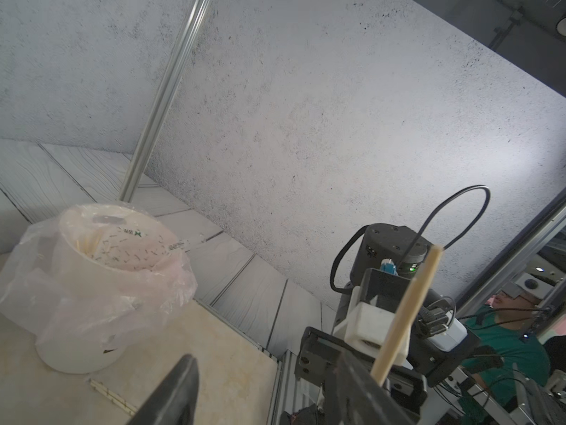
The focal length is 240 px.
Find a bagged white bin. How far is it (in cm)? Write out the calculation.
Position in the image: (96, 281)
Endpoints: (41, 222), (144, 337)
Span in the image = sqrt((144 - 41)**2 + (337 - 222)**2) = 154 px
Physical span ~ 21.9 cm
Distance from the camera = focal length * physical span / span in the image = 240 * 21.9 / 154 = 34.1 cm
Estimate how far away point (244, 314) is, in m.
0.79
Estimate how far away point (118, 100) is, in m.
0.60
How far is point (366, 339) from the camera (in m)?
0.14
